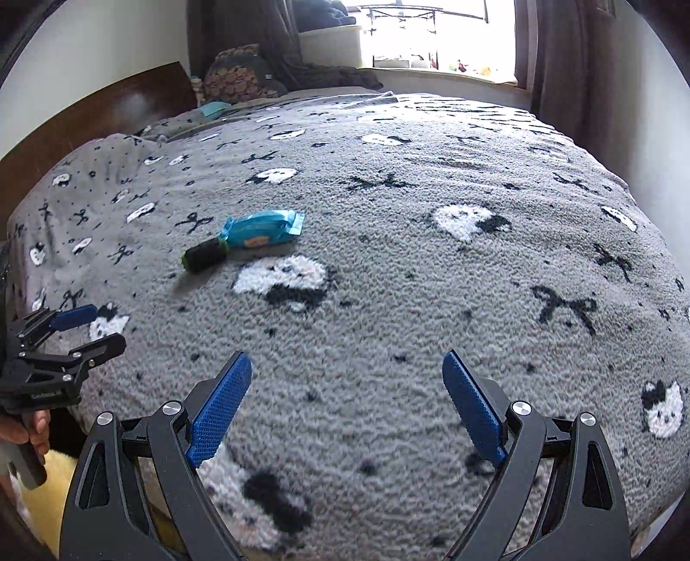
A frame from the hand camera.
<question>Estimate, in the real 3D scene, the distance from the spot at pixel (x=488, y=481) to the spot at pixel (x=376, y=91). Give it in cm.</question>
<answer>Roughly 158.9cm</answer>
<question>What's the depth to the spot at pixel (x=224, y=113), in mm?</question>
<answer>Roughly 1072mm</answer>
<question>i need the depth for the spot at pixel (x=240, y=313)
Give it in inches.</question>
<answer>Roughly 8.5in</answer>
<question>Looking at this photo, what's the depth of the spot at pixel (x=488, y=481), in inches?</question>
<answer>Roughly 4.1in</answer>
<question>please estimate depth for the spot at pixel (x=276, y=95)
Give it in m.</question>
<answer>Roughly 1.218m</answer>
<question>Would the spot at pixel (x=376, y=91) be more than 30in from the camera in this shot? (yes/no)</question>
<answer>Yes</answer>
